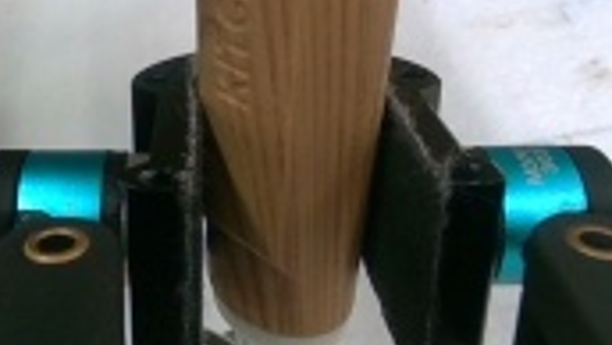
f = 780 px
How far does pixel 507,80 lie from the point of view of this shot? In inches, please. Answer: approximately 11.7 inches
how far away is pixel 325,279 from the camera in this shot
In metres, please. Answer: approximately 0.100 metres
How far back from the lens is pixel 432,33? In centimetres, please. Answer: approximately 31.9 centimetres
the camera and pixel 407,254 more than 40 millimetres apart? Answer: yes
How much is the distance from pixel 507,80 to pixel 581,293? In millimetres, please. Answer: approximately 241 millimetres
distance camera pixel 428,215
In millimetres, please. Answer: approximately 82 millimetres
